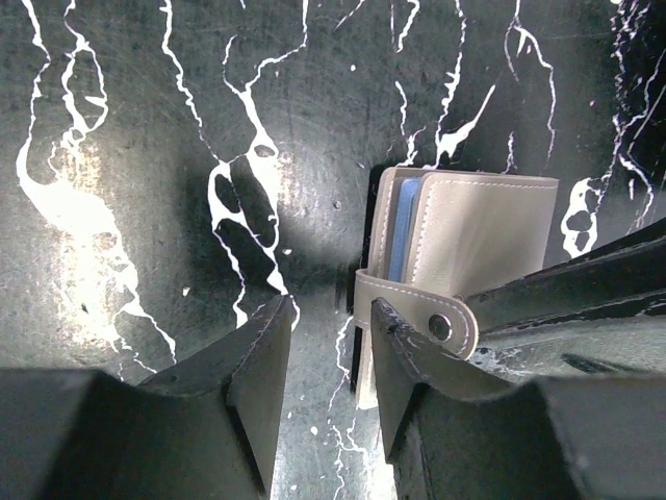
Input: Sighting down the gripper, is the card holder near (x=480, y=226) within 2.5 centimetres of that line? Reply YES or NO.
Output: NO
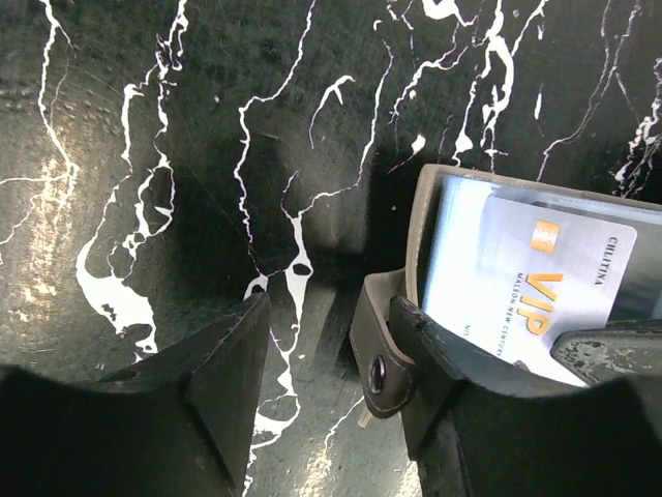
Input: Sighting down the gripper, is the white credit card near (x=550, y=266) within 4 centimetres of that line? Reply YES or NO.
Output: NO
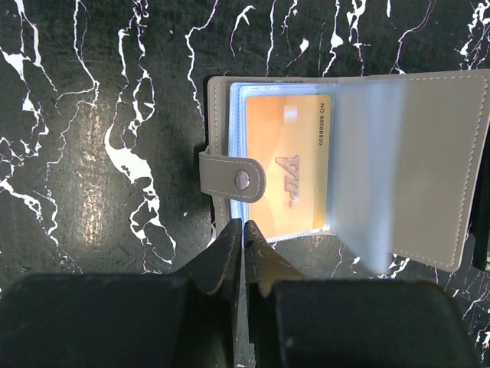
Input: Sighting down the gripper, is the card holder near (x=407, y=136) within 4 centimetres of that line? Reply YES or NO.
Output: NO
